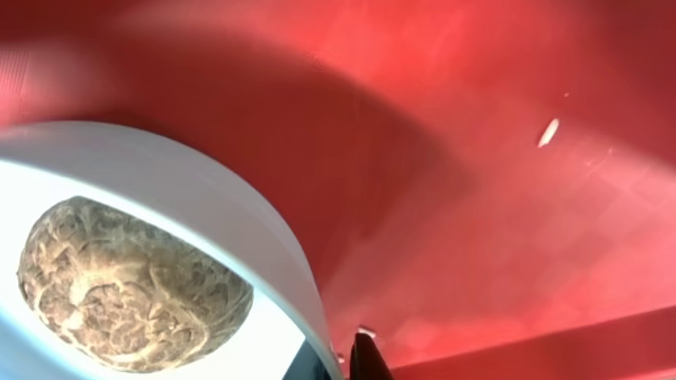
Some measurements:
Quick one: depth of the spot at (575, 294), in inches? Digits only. 5.0
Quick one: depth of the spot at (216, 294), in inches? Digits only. 4.0
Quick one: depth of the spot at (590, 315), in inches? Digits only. 5.2
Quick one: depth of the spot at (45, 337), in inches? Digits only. 4.5
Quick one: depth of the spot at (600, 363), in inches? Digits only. 5.1
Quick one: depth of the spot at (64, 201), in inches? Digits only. 3.8
